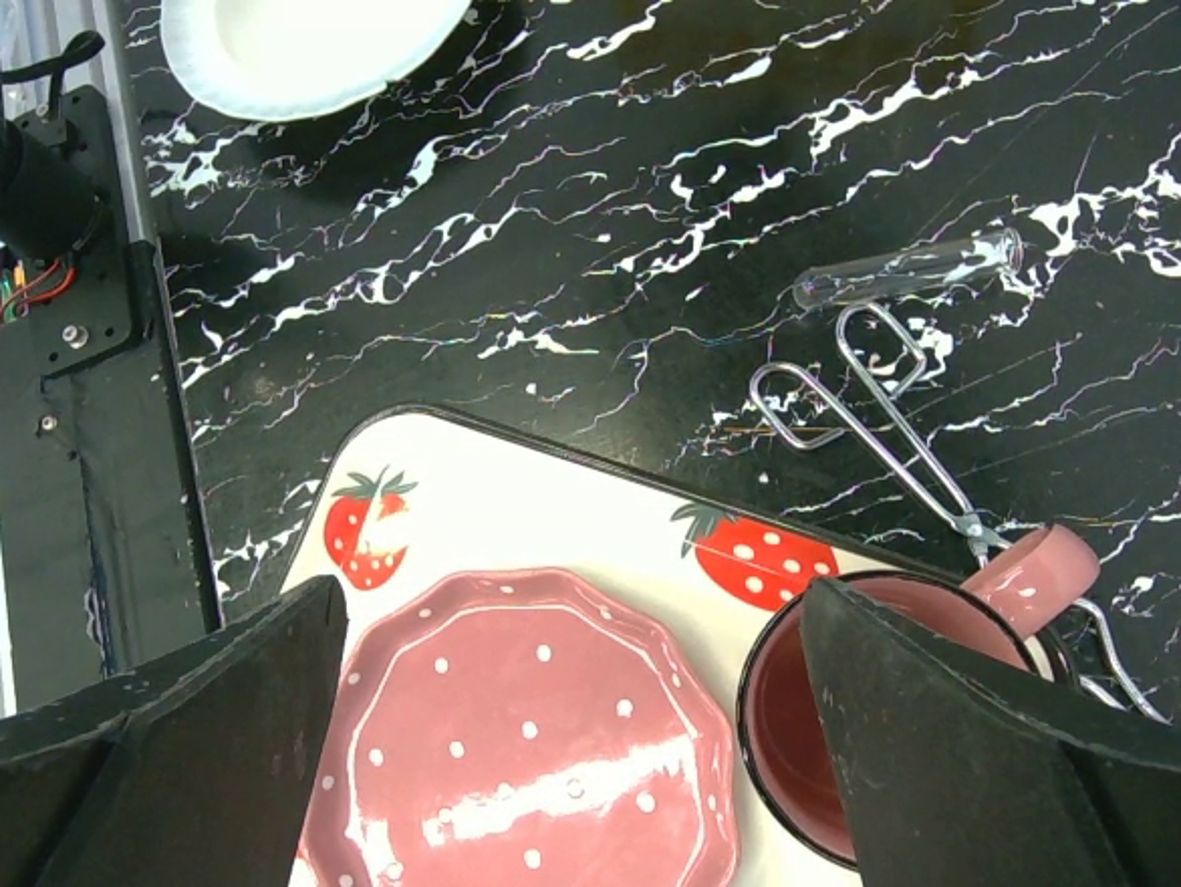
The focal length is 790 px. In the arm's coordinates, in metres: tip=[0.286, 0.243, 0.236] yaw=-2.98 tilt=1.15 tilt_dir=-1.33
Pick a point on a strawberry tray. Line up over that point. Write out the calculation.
Strawberry tray: at (432, 494)
Going straight down, the gripper lands at: (667, 659)
Error right in the picture ~ -0.117 m
Error up in the picture ~ 0.086 m
Picture right, in the arm's axes = (cos(yaw), sin(yaw)) = (cos(-2.98), sin(-2.98)) = (-0.987, -0.161)
Picture up, in the arm's axes = (-sin(yaw), cos(yaw)) = (0.161, -0.987)
Move = error right * picture right + error up * picture up = -0.117 * (-0.987, -0.161) + 0.086 * (0.161, -0.987) = (0.129, -0.066) m
Goal = tip + move = (0.286, 0.243) + (0.129, -0.066) = (0.415, 0.177) m
Distance to move = sqrt(0.129**2 + (-0.066)**2) = 0.145 m
Lined up already (within 0.02 m)? 0.145 >= 0.02, so no
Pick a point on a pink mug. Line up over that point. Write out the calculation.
Pink mug: at (1044, 573)
Going straight down, the gripper lands at: (667, 659)
Error right in the picture ~ 0.122 m
Error up in the picture ~ 0.016 m
Picture right, in the arm's axes = (cos(yaw), sin(yaw)) = (cos(-2.98), sin(-2.98)) = (-0.987, -0.161)
Picture up, in the arm's axes = (-sin(yaw), cos(yaw)) = (0.161, -0.987)
Move = error right * picture right + error up * picture up = 0.122 * (-0.987, -0.161) + 0.016 * (0.161, -0.987) = (-0.118, -0.035) m
Goal = tip + move = (0.286, 0.243) + (-0.118, -0.035) = (0.168, 0.208) m
Distance to move = sqrt((-0.118)**2 + (-0.035)**2) = 0.123 m
Lined up already (within 0.02 m)? 0.123 >= 0.02, so no
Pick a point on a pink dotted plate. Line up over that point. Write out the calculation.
Pink dotted plate: at (525, 791)
Going straight down, the gripper lands at: (667, 659)
Error right in the picture ~ -0.066 m
Error up in the picture ~ -0.056 m
Picture right, in the arm's axes = (cos(yaw), sin(yaw)) = (cos(-2.98), sin(-2.98)) = (-0.987, -0.161)
Picture up, in the arm's axes = (-sin(yaw), cos(yaw)) = (0.161, -0.987)
Move = error right * picture right + error up * picture up = -0.066 * (-0.987, -0.161) + (-0.056) * (0.161, -0.987) = (0.056, 0.066) m
Goal = tip + move = (0.286, 0.243) + (0.056, 0.066) = (0.342, 0.309) m
Distance to move = sqrt(0.056**2 + 0.066**2) = 0.087 m
Lined up already (within 0.02 m)? 0.087 >= 0.02, so no
